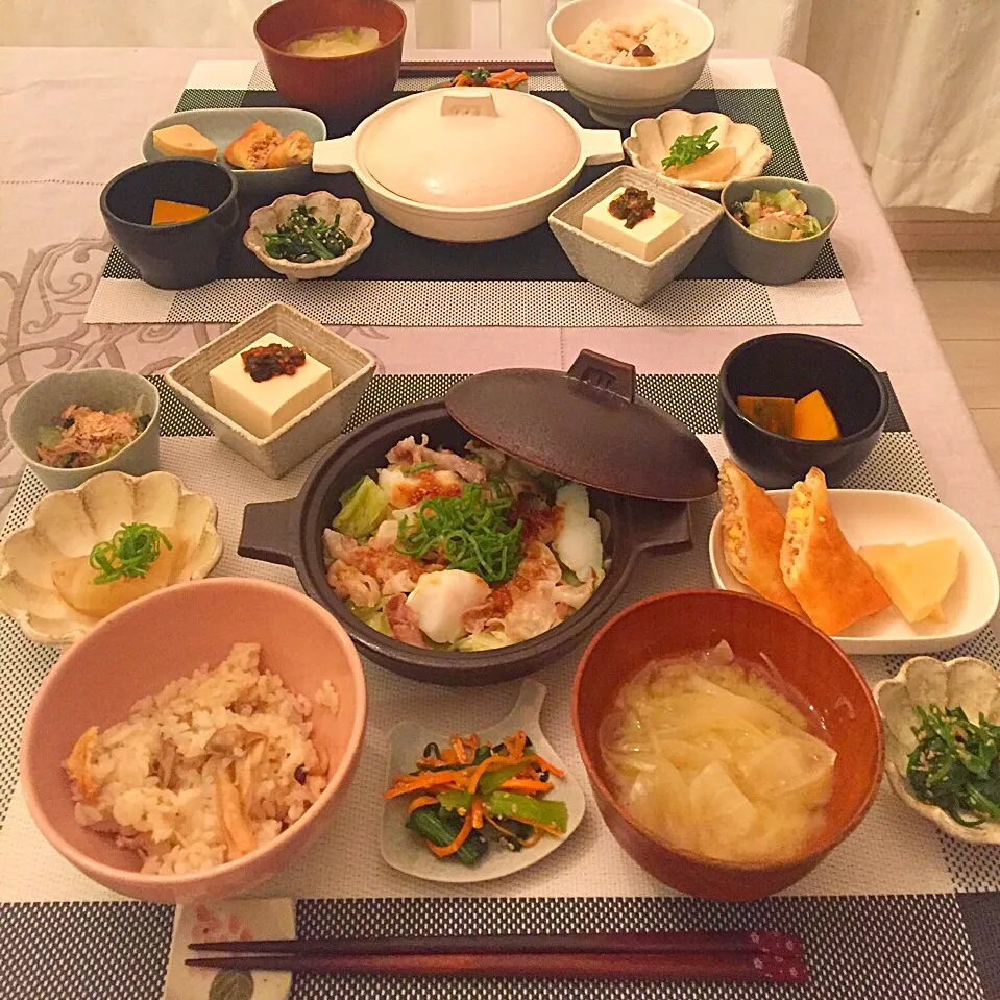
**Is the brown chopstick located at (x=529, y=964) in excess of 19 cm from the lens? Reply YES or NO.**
YES

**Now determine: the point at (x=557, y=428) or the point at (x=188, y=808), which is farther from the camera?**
point at (x=557, y=428)

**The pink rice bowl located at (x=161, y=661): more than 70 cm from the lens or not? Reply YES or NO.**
NO

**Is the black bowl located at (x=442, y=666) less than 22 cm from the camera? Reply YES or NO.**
NO

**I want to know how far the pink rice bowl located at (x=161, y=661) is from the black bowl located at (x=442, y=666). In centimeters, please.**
11.0

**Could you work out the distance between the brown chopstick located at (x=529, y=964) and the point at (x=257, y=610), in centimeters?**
16.6

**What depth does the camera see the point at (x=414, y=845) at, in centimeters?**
50.7

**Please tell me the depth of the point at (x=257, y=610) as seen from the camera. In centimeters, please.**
52.8

